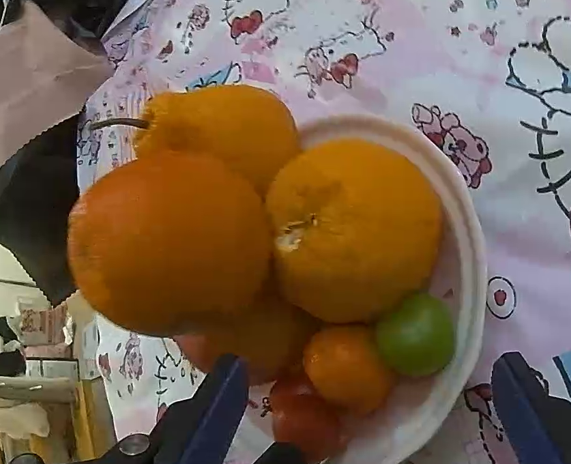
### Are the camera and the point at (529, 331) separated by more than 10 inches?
No

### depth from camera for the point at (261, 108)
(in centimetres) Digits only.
20.5

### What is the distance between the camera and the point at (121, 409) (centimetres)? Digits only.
38.9

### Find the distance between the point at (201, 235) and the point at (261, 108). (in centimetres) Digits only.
9.2

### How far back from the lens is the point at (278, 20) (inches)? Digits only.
12.8

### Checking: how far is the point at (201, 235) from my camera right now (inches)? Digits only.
5.4

